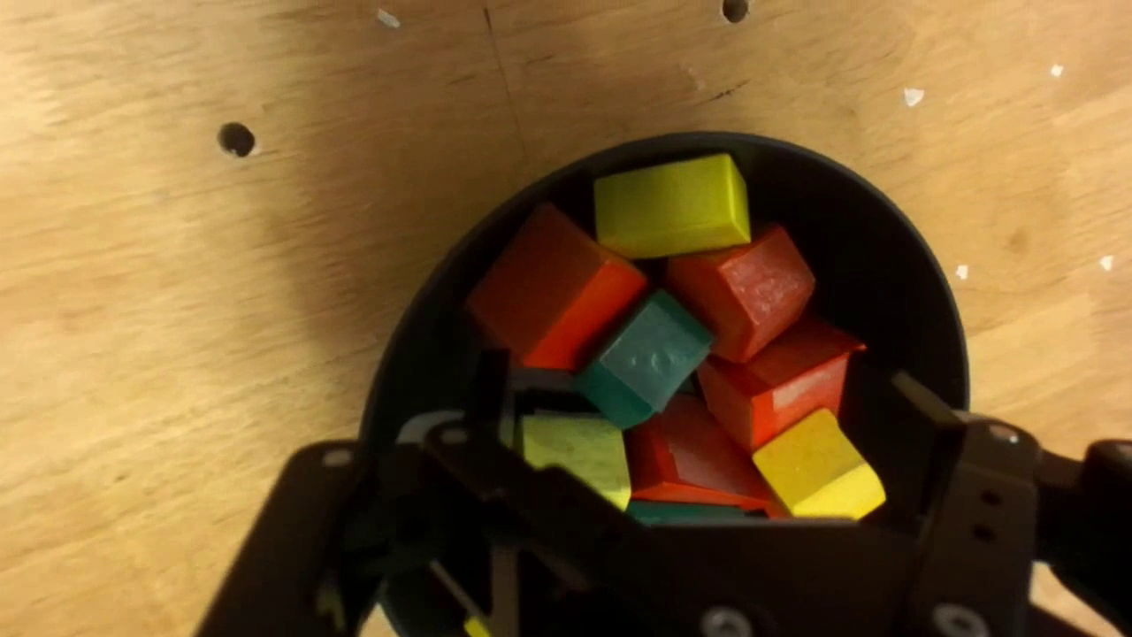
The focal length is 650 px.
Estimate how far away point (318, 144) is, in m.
0.191
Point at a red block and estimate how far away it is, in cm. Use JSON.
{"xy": [552, 297], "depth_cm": 17.3}
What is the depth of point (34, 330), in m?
0.185
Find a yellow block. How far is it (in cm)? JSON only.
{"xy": [669, 206], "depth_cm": 16.8}
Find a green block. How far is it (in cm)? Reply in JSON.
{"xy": [654, 352], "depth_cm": 18.5}
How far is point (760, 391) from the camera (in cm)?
19.0
